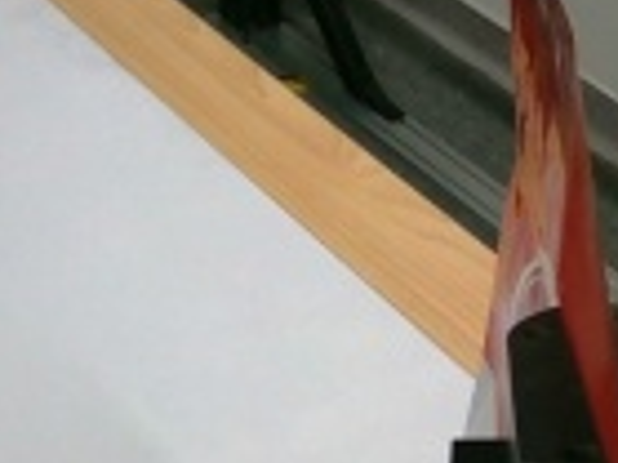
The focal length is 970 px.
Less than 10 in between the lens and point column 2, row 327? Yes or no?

No.

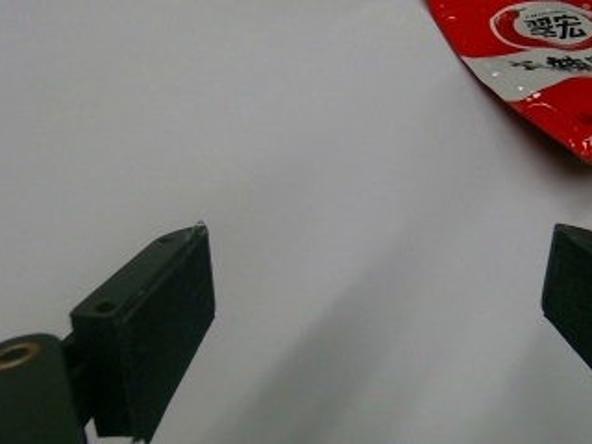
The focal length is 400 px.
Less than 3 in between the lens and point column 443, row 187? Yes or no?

No.

